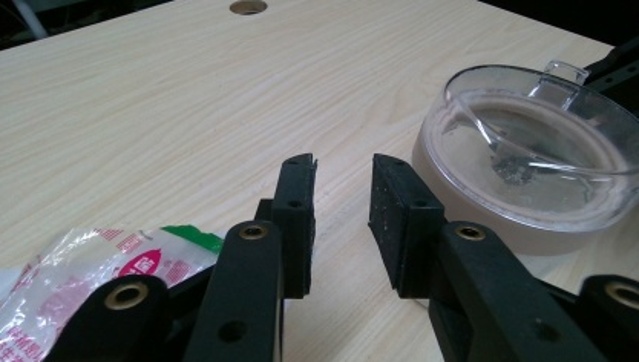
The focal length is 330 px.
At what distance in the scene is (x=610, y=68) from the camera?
0.627 feet

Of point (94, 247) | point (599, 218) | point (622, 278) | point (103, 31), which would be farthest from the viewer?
point (103, 31)

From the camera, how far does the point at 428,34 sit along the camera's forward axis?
0.39m

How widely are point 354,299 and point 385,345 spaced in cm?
2.8

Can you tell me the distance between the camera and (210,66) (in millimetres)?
338

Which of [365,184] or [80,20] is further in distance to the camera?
[80,20]

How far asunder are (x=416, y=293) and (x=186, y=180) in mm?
197

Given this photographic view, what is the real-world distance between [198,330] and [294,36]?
1.261ft

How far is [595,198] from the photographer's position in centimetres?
13.7

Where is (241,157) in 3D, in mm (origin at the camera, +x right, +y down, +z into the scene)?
(-60, -18, 255)

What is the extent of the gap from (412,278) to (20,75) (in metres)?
0.42

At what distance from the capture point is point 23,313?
13.9 cm

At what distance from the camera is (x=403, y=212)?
0.08 m

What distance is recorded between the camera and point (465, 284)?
63 mm

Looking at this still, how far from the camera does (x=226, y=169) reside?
0.808 feet

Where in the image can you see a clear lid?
(532, 143)

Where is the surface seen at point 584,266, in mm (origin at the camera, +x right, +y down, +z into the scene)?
(162, 52, 201)

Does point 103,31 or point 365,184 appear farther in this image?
point 103,31
